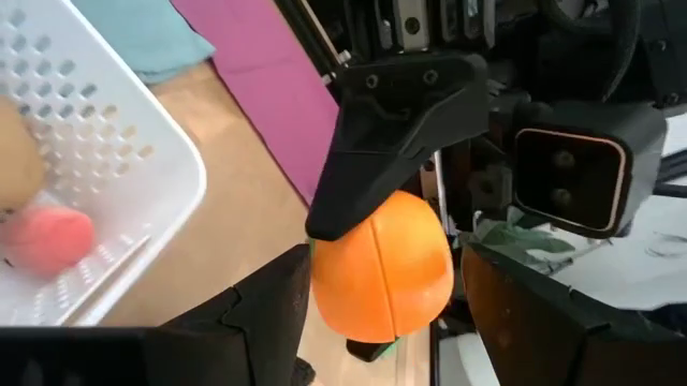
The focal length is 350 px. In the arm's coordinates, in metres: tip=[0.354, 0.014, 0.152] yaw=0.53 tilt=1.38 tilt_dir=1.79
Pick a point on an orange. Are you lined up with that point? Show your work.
Orange: pixel (382, 269)
Spot straight below the gripper: (378, 256)
Error right in the picture ≈ 0.002 m
Error up in the picture ≈ -0.004 m
Picture right, in the arm's axes = (cos(yaw), sin(yaw)) = (cos(0.53), sin(0.53)) = (0.863, 0.506)
Picture up, in the arm's axes = (-sin(yaw), cos(yaw)) = (-0.506, 0.863)
Move = error right * picture right + error up * picture up = 0.002 * (0.863, 0.506) + (-0.004) * (-0.506, 0.863) = (0.004, -0.002) m
Target = tip + move = (0.354, 0.014) + (0.004, -0.002) = (0.358, 0.012) m
Length of the move = sqrt(0.004^2 + (-0.002)^2) = 0.004 m
Lined up (within 0.02 m)? 0.004 < 0.02, so yes
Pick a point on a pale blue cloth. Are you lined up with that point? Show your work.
Pale blue cloth: pixel (142, 26)
Spot straight below the gripper: (378, 256)
Error right in the picture ≈ -0.103 m
Error up in the picture ≈ 0.232 m
Picture right, in the arm's axes = (cos(yaw), sin(yaw)) = (cos(0.53), sin(0.53)) = (0.863, 0.506)
Picture up, in the arm's axes = (-sin(yaw), cos(yaw)) = (-0.506, 0.863)
Move = error right * picture right + error up * picture up = -0.103 * (0.863, 0.506) + 0.232 * (-0.506, 0.863) = (-0.206, 0.148) m
Target = tip + move = (0.354, 0.014) + (-0.206, 0.148) = (0.148, 0.162) m
Length of the move = sqrt((-0.206)^2 + 0.148^2) = 0.254 m
Lined up (within 0.02 m)? 0.254 >= 0.02, so no
